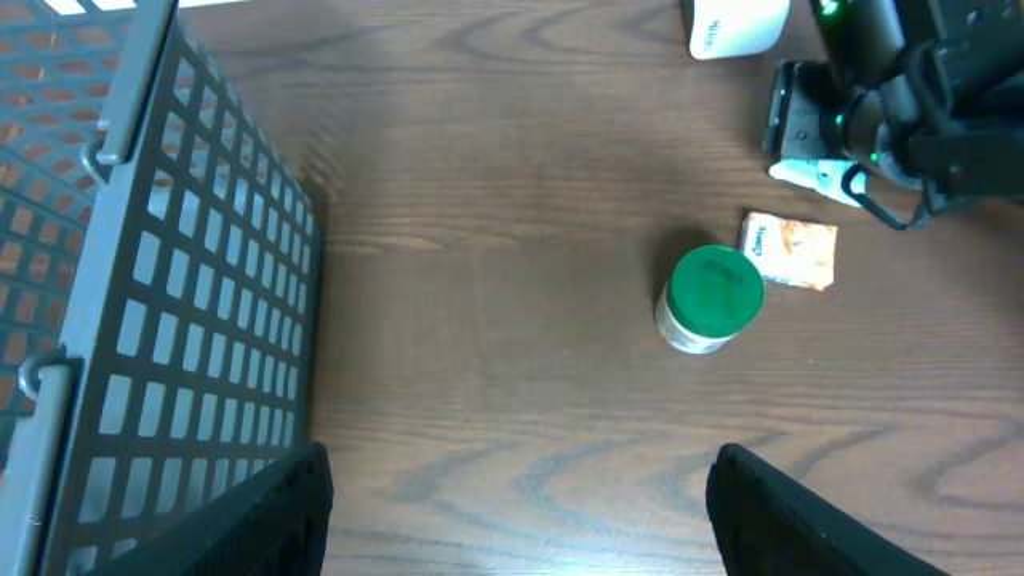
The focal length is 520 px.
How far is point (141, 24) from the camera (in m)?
0.248
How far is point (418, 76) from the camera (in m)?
0.562
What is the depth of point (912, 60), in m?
0.246
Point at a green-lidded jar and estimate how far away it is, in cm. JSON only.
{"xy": [712, 296], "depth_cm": 36.8}
